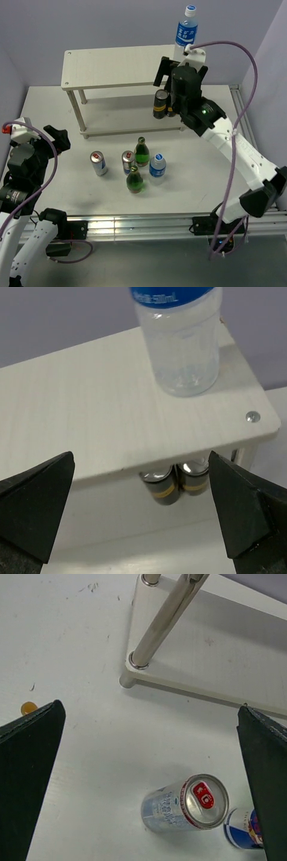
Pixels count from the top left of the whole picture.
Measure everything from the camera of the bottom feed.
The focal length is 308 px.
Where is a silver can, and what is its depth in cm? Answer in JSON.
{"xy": [183, 804], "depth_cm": 29.6}
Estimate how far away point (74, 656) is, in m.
0.465
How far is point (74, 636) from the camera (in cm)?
48.1
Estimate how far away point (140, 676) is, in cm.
42.4
